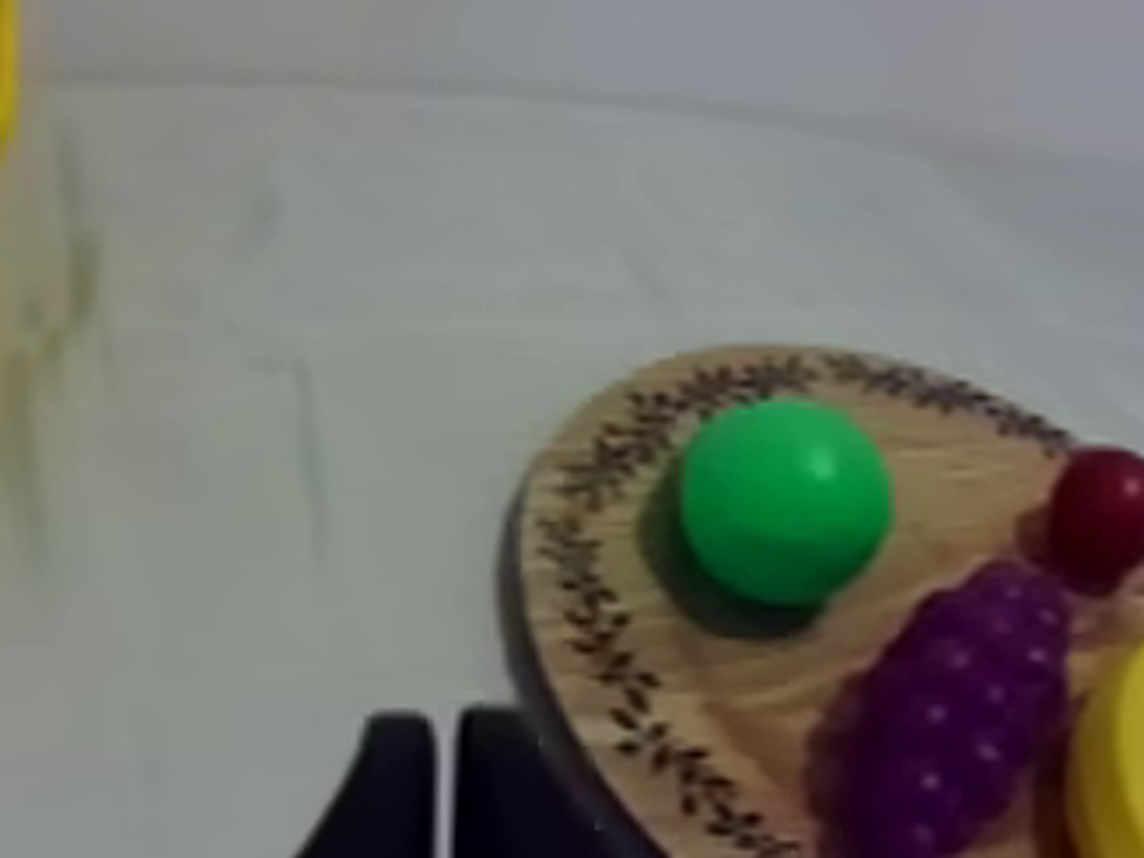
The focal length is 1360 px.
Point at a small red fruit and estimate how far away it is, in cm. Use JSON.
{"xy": [1107, 509], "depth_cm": 46.6}
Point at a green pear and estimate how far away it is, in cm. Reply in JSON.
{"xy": [788, 499], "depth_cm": 40.8}
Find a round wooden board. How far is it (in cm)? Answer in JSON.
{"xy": [652, 709], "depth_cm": 39.1}
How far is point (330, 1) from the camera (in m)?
0.673
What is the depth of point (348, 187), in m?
0.622
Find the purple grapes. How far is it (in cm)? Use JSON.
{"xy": [946, 709], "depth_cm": 34.8}
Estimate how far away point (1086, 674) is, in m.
0.445
